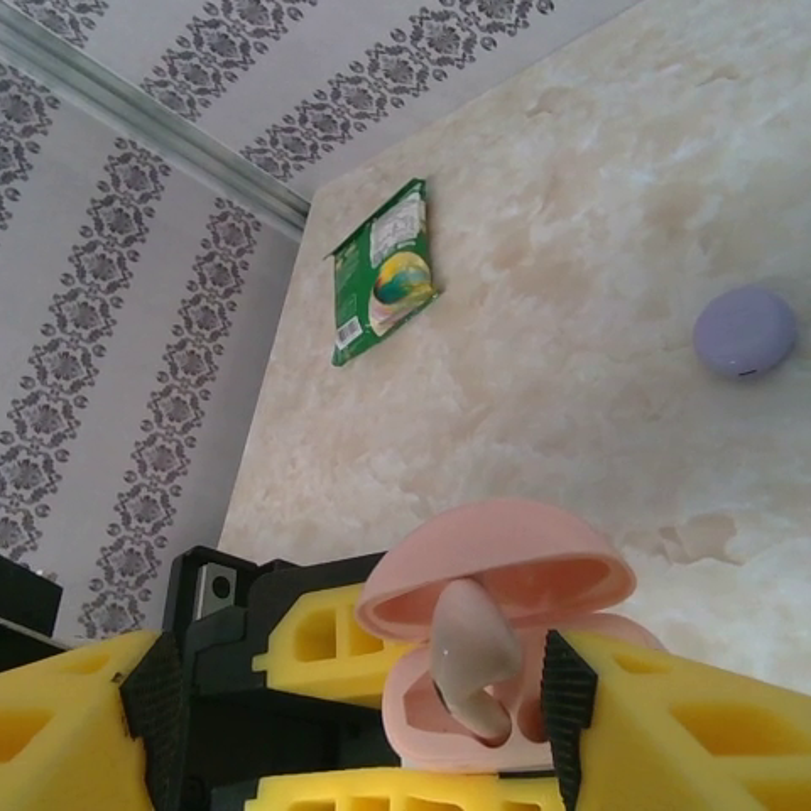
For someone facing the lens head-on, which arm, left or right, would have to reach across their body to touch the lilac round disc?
right
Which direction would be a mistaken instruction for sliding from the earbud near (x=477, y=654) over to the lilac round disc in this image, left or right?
left
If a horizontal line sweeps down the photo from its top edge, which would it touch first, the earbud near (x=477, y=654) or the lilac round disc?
the lilac round disc
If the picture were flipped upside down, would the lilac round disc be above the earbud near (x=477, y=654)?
no
